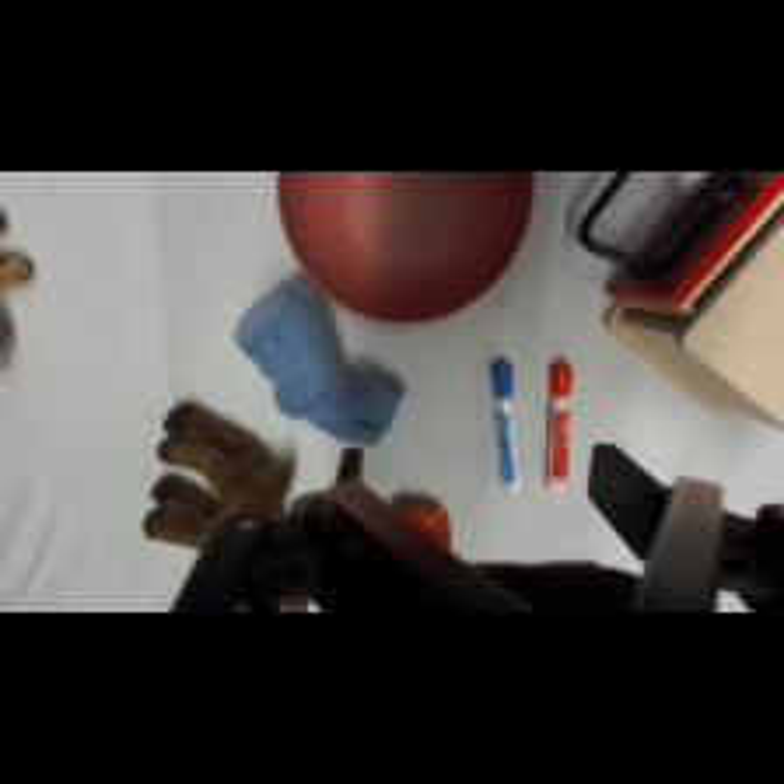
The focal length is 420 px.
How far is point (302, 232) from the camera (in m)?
0.310
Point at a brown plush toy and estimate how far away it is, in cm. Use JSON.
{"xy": [239, 470], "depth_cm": 36.0}
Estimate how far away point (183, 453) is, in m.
0.367
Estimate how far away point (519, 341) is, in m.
0.374
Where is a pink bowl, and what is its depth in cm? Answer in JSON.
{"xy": [386, 246], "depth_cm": 34.9}
